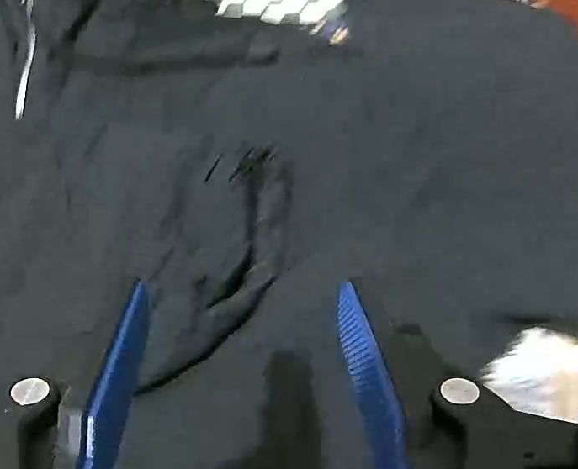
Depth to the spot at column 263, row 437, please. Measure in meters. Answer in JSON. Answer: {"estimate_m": 0.197}
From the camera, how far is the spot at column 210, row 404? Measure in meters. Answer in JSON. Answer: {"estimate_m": 0.212}
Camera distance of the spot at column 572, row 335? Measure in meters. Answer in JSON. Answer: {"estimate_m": 0.190}
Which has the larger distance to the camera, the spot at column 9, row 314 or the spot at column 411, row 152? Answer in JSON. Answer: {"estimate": "spot at column 9, row 314"}
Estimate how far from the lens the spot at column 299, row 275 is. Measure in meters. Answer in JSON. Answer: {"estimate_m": 0.230}
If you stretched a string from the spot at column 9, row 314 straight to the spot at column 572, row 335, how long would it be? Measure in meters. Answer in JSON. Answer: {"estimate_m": 0.286}
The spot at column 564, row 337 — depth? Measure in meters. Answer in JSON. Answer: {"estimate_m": 0.189}
